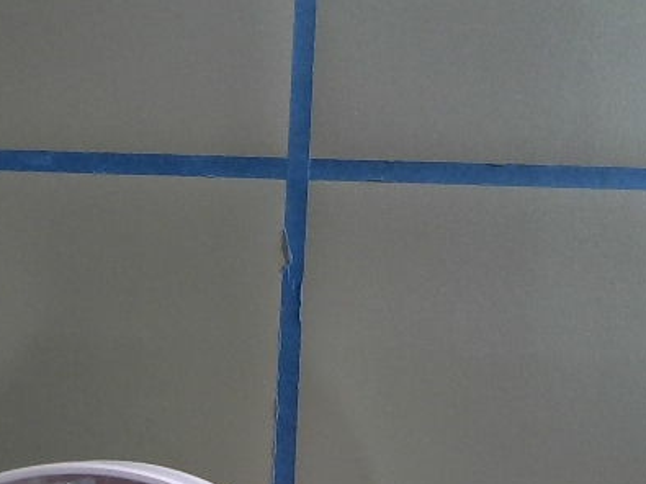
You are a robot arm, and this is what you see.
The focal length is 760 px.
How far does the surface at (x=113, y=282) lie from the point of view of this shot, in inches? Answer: 13.9 inches
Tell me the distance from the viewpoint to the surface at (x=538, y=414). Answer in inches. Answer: 13.4 inches
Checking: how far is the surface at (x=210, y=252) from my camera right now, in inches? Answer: 13.8 inches
